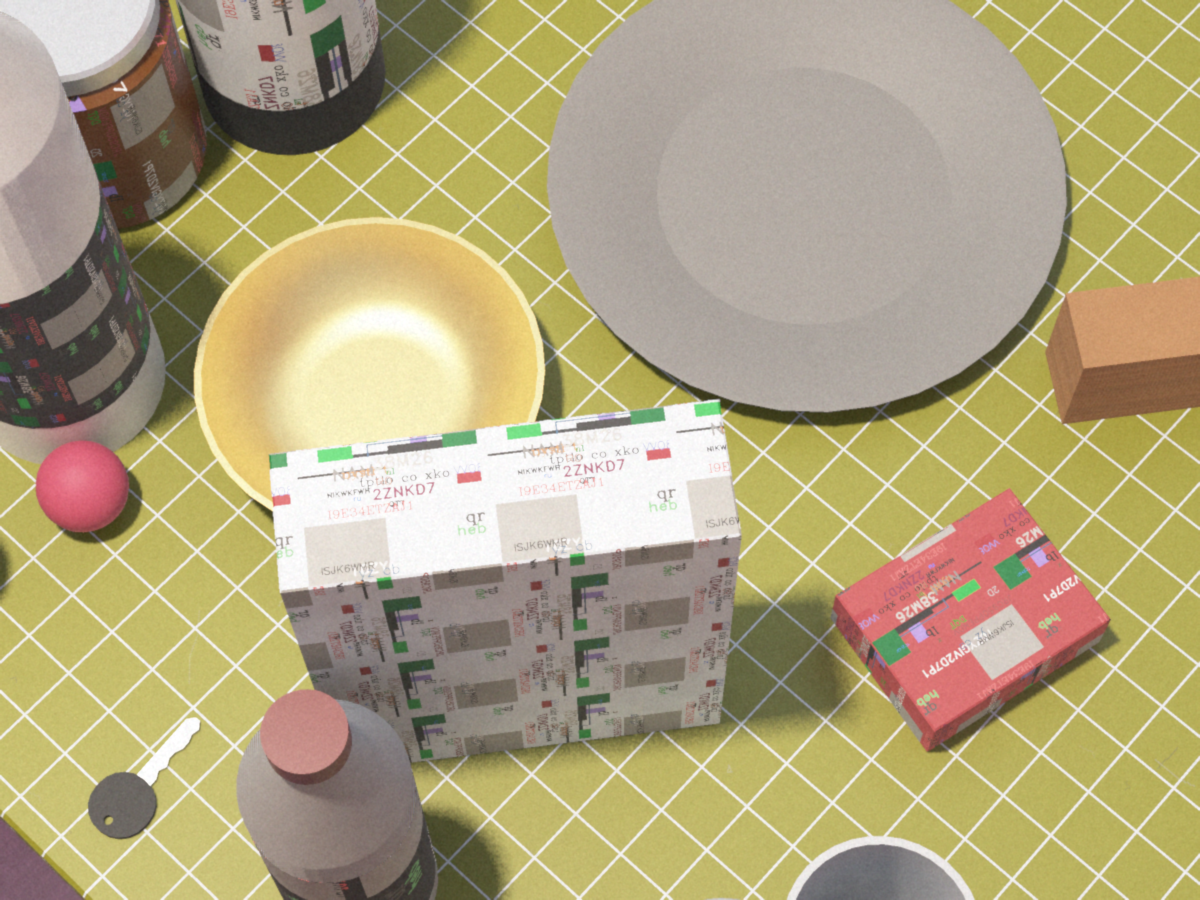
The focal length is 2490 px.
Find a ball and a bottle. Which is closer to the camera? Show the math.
Ball: at (82, 486), depth ~ 106.1 cm
Bottle: at (335, 803), depth ~ 86.7 cm
Depths: 86.7 < 106.1
Answer: bottle
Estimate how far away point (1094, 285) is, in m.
1.14
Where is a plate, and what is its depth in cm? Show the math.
Pixel: (807, 195)
Edges: (550, 206), (1065, 206)
Size in pixels = 1065 - 550 = 515 px
Real size ~ 23.5 cm
Depth = focal length * real size / size in pixels = 2490 * 23.5 / 515 = 113.6 cm
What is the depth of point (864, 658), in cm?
105.9
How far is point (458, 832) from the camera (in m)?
1.04
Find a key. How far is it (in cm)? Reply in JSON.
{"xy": [134, 790], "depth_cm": 104.3}
